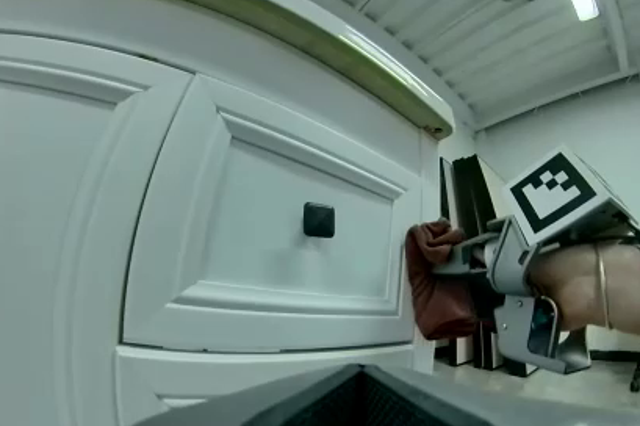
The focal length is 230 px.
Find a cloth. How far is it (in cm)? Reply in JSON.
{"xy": [443, 309], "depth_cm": 24.3}
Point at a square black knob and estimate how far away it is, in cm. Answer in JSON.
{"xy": [318, 216], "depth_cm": 20.9}
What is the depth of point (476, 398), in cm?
7.0
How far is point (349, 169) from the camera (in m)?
0.250
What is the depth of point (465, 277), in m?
0.230
